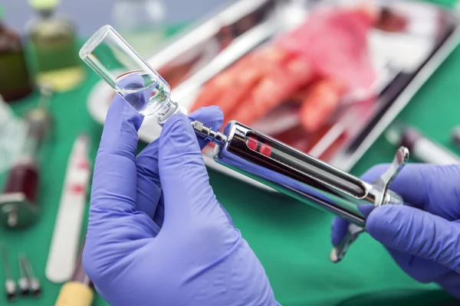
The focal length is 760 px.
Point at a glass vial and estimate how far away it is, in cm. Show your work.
Position in the image: (129, 74)
Edge pixels: (90, 37), (171, 115)
Span in the image = sqrt((171 - 90)**2 + (115 - 37)**2) = 112 px
Physical span ~ 5.4 cm
Distance = focal length * physical span / span in the image = 760 * 5.4 / 112 = 36.6 cm
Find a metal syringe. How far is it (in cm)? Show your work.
Position in the image: (303, 176)
Edge pixels: (192, 124), (403, 203)
Span in the image = sqrt((403 - 192)**2 + (203 - 124)**2) = 225 px
Physical span ~ 11.6 cm
Distance = focal length * physical span / span in the image = 760 * 11.6 / 225 = 39.2 cm
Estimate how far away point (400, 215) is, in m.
0.41
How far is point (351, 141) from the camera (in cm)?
54.0
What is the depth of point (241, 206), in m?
0.52
